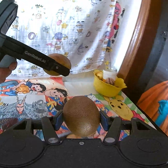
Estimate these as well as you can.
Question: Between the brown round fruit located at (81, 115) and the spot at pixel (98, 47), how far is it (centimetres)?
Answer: About 48.7 cm.

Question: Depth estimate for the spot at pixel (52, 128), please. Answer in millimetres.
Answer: About 68 mm.

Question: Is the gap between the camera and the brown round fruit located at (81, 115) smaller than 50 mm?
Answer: No.

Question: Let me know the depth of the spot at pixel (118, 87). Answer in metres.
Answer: About 0.570 m.

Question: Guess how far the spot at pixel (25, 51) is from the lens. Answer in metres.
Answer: About 0.115 m.

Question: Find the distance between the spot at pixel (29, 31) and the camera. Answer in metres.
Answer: About 0.312 m.

